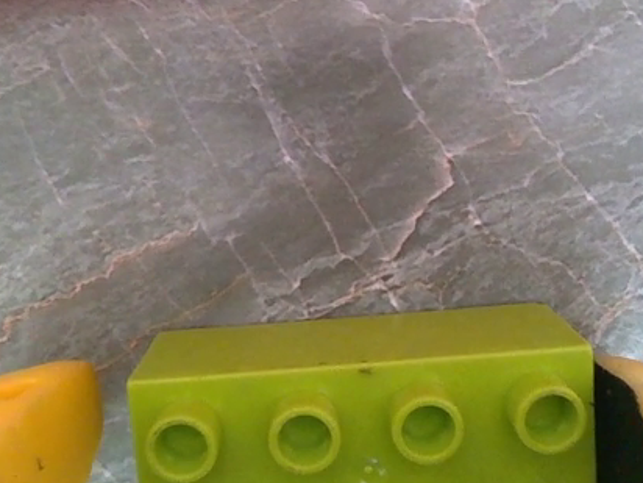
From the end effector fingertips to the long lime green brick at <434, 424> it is 1.8 centimetres.
